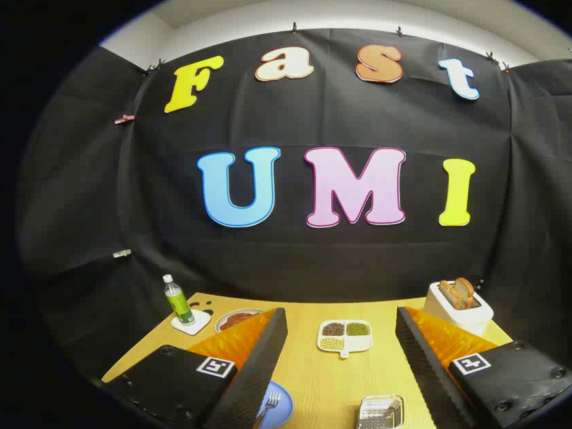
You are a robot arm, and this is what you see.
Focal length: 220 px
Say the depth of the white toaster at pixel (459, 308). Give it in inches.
13.7
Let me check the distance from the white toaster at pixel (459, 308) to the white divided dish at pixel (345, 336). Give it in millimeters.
325
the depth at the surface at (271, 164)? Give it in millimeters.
783
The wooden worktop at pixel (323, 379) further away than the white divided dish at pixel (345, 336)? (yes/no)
no
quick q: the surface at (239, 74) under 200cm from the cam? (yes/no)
yes
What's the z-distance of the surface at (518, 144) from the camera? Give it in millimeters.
545
